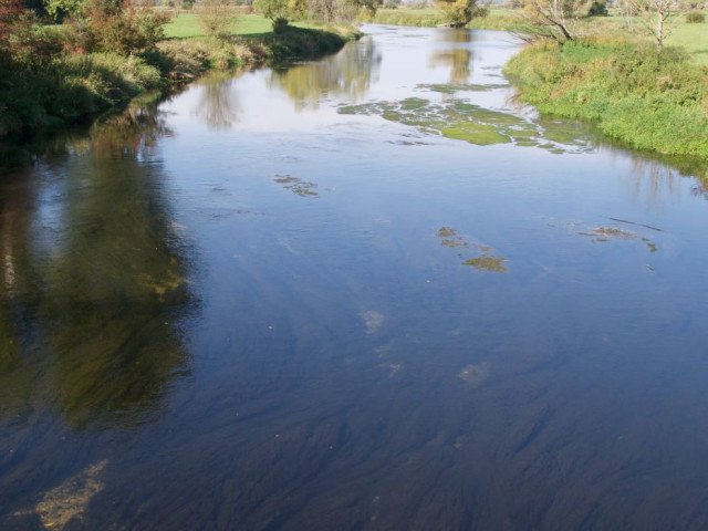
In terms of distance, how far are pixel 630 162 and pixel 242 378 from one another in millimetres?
11533

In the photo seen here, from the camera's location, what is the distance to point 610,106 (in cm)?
1920

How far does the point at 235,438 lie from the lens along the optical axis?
215 inches

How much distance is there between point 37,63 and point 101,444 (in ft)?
52.6

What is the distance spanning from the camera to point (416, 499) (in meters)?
4.91

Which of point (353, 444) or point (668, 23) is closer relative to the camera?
point (353, 444)

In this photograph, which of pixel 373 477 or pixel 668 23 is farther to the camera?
pixel 668 23

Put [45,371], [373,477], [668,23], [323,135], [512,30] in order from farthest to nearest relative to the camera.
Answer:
1. [512,30]
2. [668,23]
3. [323,135]
4. [45,371]
5. [373,477]

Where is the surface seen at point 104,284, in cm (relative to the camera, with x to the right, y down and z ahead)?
(-284, 22, 798)

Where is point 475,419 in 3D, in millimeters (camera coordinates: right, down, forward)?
(1010, 1287, 5840)

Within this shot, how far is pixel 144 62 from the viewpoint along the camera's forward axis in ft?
83.3

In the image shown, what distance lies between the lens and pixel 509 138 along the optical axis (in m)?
16.8

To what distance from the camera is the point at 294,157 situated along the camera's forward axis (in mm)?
14562

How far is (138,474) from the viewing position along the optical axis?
498 cm

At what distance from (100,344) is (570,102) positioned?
17786 millimetres

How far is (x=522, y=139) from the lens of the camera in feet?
54.9

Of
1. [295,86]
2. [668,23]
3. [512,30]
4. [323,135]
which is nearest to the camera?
[323,135]

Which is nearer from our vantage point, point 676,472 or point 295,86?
point 676,472

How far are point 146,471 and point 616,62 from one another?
801 inches

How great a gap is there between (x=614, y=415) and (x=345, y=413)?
2.30m

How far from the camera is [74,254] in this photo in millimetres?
8820

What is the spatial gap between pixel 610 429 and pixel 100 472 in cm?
401

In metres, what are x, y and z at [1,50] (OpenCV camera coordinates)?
(-8.47, -5.17, 16.83)
